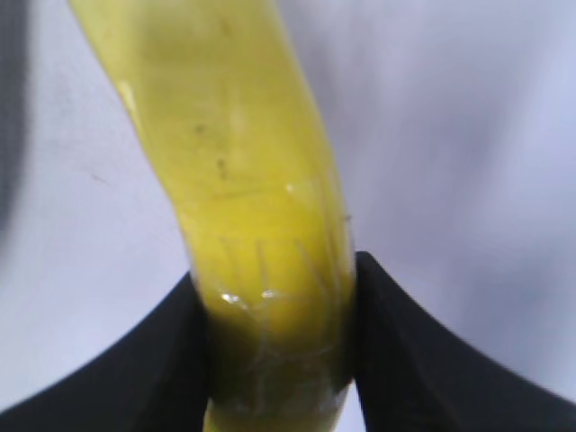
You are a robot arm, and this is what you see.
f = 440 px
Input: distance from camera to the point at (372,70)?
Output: approximately 14.4 cm
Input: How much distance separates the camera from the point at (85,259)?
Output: approximately 18.2 cm
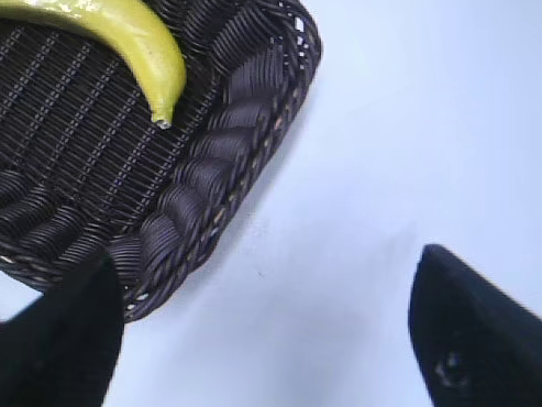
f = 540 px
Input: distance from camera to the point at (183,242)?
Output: approximately 27.1 cm
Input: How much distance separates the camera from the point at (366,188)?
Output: approximately 37.7 cm
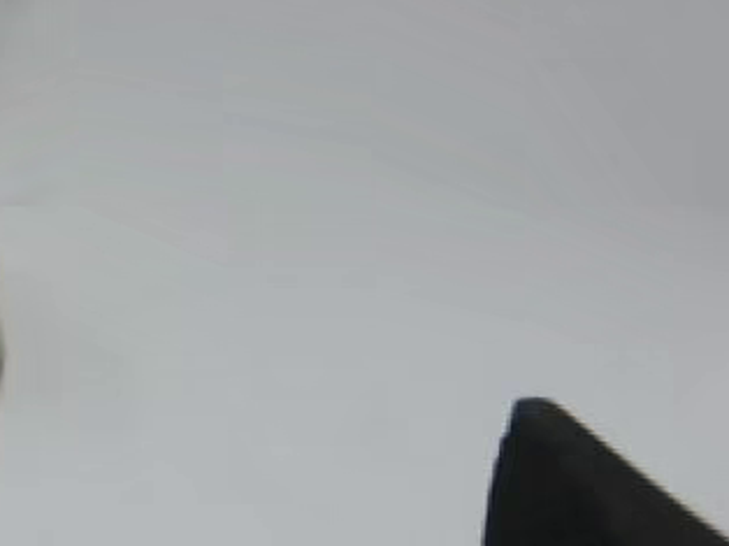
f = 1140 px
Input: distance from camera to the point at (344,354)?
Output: approximately 37.6 cm
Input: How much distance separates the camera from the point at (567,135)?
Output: approximately 44.7 cm
